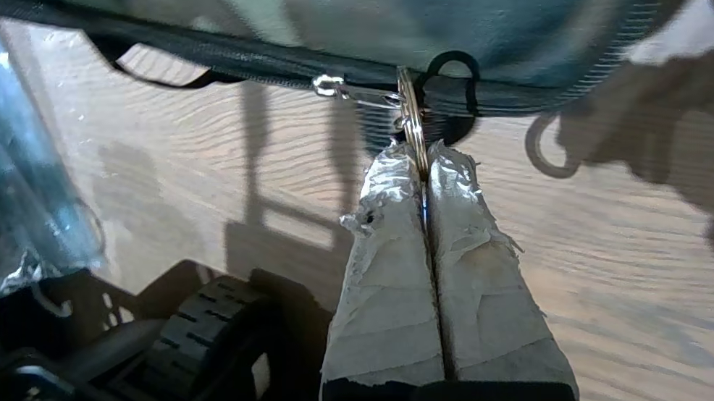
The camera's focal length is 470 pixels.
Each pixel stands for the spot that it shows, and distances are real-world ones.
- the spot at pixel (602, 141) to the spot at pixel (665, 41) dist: 6 cm
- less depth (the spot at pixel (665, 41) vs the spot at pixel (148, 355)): The spot at pixel (665, 41)
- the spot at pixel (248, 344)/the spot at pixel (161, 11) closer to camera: The spot at pixel (161, 11)
